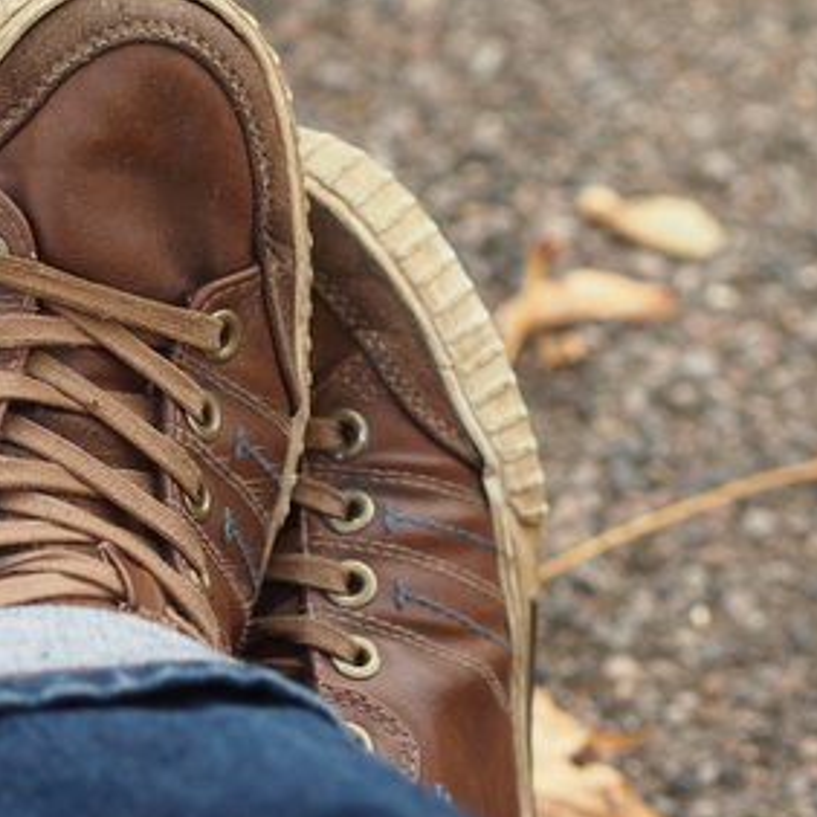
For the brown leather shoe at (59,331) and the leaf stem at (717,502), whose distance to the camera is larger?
The farther one is the leaf stem.
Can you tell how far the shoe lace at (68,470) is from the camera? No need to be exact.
I'd estimate 22 in.
